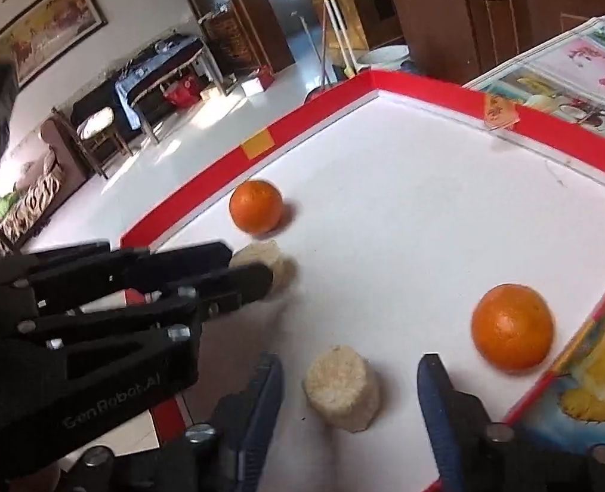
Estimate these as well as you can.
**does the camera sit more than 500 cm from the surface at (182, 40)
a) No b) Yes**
a

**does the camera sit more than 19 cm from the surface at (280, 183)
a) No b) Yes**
b

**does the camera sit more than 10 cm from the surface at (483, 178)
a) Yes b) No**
a

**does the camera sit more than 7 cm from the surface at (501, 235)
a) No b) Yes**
b

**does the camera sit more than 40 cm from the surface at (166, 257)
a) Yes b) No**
b

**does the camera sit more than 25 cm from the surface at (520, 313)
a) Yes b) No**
b

